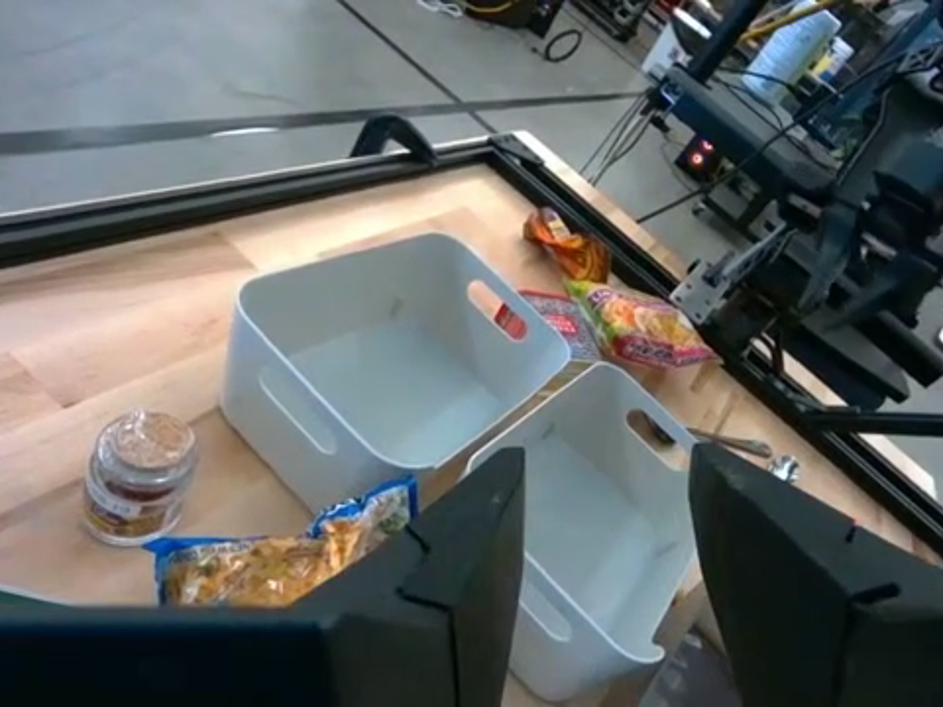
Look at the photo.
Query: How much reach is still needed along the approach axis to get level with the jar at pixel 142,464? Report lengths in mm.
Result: about 135 mm
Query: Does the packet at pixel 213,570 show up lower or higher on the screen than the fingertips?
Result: lower
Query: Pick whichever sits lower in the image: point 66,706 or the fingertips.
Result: point 66,706
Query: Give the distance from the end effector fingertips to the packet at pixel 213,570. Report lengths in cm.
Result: about 20.4 cm
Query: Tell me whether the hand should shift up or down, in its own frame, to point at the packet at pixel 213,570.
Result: down
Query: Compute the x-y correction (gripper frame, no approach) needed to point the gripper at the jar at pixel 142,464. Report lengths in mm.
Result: 181 mm to the left, 75 mm down
